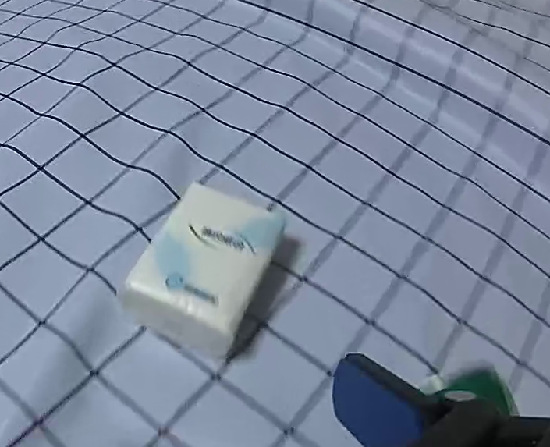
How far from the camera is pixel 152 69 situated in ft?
1.29

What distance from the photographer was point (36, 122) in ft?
1.13

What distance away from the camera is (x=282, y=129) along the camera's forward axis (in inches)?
14.43

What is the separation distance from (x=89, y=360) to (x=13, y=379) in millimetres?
35

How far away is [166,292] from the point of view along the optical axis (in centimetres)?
24.6

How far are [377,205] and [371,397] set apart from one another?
222 millimetres

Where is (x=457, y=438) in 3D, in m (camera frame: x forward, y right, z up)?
(0.085, 0.030, -0.033)

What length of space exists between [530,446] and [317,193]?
9.98 inches

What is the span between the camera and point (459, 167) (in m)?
0.37

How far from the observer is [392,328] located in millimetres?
281

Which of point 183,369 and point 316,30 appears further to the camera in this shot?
point 316,30

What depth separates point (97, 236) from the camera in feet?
0.95

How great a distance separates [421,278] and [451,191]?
7.8 centimetres

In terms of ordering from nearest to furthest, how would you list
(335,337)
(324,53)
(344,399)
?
(344,399) → (335,337) → (324,53)

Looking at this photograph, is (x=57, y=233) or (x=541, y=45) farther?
(x=541, y=45)

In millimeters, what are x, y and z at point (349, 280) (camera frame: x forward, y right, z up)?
(296, 38, -29)

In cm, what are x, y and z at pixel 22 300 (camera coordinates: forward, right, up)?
(25.6, -11.9, -3.7)

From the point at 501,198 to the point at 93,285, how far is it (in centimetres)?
25.9

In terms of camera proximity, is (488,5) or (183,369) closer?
(183,369)

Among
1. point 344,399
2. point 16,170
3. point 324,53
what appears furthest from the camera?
point 324,53

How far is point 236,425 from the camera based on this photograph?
23.8 cm

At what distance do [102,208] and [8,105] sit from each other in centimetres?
12.4

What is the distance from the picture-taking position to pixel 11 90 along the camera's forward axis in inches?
14.61
